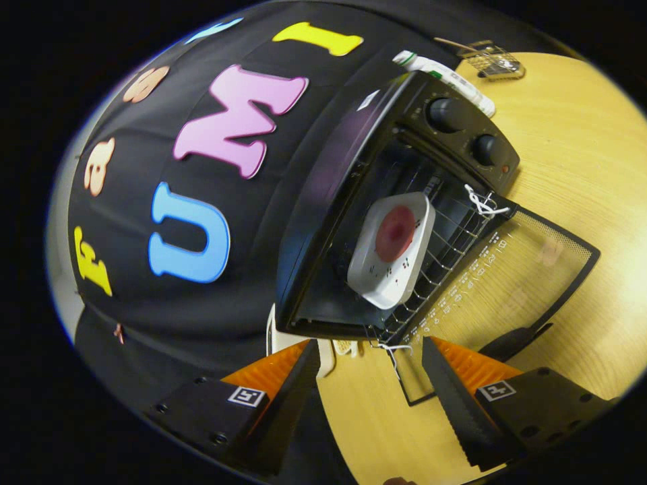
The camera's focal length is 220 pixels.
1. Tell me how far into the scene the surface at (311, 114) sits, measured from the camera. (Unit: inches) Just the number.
19.8
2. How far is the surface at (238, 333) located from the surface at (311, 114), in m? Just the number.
0.841
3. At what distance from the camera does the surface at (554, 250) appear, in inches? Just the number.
4.9
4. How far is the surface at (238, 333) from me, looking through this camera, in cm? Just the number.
71.3
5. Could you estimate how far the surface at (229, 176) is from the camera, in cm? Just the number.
53.6
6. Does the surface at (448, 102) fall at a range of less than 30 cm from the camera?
Yes.
